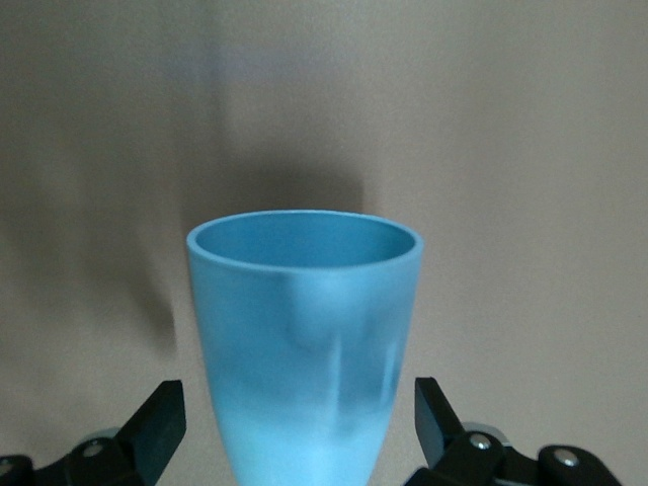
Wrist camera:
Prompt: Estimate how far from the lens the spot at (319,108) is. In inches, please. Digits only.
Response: 6.5

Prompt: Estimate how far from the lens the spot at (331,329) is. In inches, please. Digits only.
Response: 4.4

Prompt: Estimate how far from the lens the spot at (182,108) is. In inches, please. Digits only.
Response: 6.2

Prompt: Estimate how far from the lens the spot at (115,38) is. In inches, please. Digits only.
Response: 5.9

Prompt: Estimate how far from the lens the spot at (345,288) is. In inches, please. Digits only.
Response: 4.3

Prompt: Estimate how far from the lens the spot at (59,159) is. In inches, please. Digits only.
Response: 6.0

